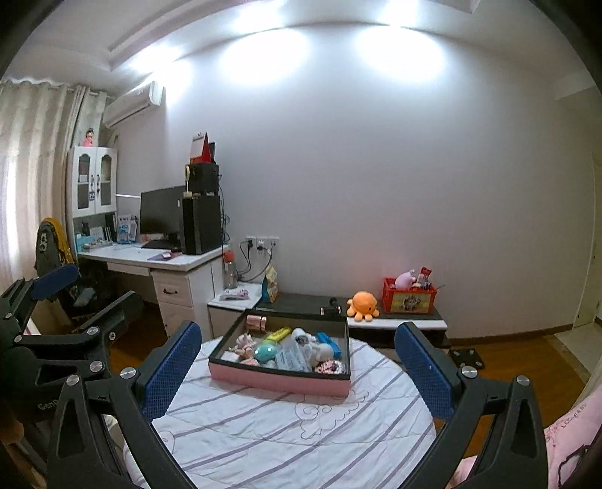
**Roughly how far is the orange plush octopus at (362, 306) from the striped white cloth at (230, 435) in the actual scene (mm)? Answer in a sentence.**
The orange plush octopus at (362, 306) and the striped white cloth at (230, 435) sit about 1083 millimetres from each other.

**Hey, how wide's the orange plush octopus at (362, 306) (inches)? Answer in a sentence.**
Side to side, the width of the orange plush octopus at (362, 306) is about 6.1 inches.

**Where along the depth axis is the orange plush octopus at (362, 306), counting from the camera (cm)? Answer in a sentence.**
Relative to the camera, the orange plush octopus at (362, 306) sits at a depth of 125.2 centimetres.

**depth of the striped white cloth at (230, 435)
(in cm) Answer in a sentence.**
The z-distance from the camera to the striped white cloth at (230, 435) is 28.1 centimetres.

